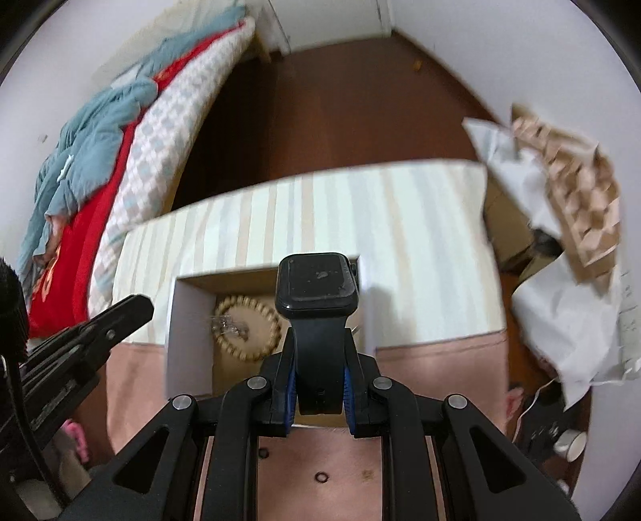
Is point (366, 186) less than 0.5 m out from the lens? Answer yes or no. yes
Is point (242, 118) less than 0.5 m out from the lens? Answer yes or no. no
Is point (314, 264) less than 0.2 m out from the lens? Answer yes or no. yes
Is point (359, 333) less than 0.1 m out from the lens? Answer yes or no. no
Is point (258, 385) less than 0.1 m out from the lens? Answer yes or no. yes
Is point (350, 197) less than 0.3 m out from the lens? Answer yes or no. yes
